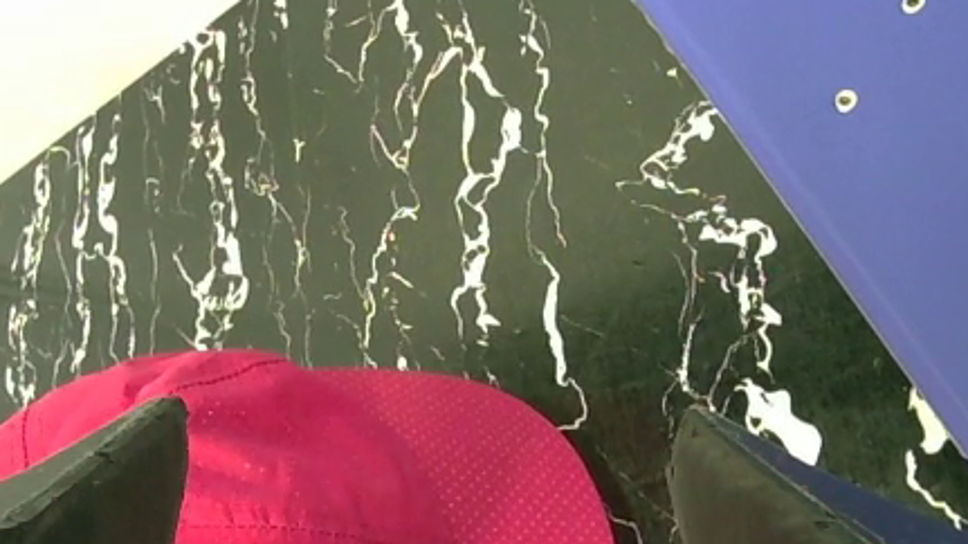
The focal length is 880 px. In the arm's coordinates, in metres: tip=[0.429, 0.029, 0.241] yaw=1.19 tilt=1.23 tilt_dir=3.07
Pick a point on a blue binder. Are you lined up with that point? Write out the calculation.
Blue binder: pixel (827, 59)
Where the gripper would land, going straight down: (831, 480)
Error right in the picture: about 0.035 m
Error up in the picture: about 0.122 m
Picture right, in the arm's axes = (cos(yaw), sin(yaw)) = (cos(1.19), sin(1.19)) = (0.372, 0.928)
Picture up, in the arm's axes = (-sin(yaw), cos(yaw)) = (-0.928, 0.372)
Move = error right * picture right + error up * picture up = 0.035 * (0.372, 0.928) + 0.122 * (-0.928, 0.372) = (-0.100, 0.078) m
Target = tip + move = (0.429, 0.029) + (-0.100, 0.078) = (0.329, 0.107) m
Length of the move = sqrt((-0.100)^2 + 0.078^2) = 0.127 m
Lined up (within 0.02 m)? 0.127 >= 0.02, so no
